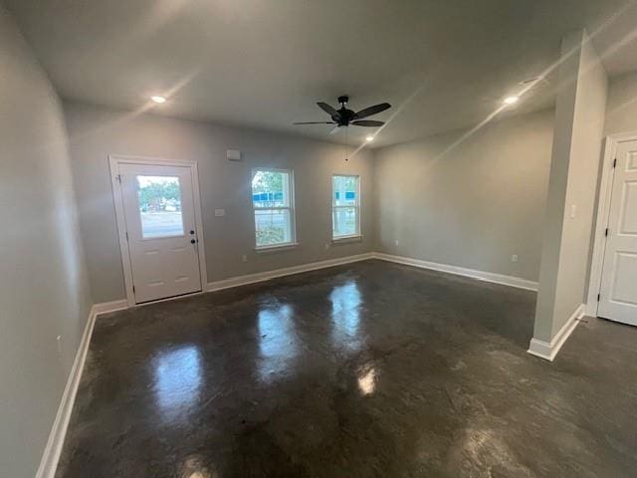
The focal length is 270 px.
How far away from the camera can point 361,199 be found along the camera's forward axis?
6625 millimetres

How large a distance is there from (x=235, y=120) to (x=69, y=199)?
2399mm

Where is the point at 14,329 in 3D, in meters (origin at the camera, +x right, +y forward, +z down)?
(-1.50, 1.34, 0.44)

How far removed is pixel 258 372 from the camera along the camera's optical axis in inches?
91.7

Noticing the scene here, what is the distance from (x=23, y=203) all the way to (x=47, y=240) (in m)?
0.49

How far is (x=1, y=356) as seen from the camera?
1.19m

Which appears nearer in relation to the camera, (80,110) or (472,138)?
(80,110)

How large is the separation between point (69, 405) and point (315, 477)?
6.01 feet

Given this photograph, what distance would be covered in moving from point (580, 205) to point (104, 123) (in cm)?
562

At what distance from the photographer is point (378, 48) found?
2363mm

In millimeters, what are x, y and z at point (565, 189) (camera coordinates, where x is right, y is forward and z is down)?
(2056, 2258, -410)

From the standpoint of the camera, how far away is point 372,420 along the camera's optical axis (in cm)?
179

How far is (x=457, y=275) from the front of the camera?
17.1 ft

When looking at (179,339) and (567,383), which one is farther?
(179,339)

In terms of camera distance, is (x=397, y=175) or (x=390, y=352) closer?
(x=390, y=352)

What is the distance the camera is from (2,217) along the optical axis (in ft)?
4.48

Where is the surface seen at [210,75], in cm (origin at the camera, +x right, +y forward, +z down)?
(-111, 278, -168)

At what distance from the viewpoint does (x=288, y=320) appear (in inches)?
133

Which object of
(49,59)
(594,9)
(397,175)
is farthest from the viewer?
(397,175)

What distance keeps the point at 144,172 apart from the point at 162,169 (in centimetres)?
23

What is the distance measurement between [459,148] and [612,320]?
3344mm

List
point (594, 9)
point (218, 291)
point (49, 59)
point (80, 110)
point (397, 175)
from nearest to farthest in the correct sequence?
point (594, 9) < point (49, 59) < point (80, 110) < point (218, 291) < point (397, 175)

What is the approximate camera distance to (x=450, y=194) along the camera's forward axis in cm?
529
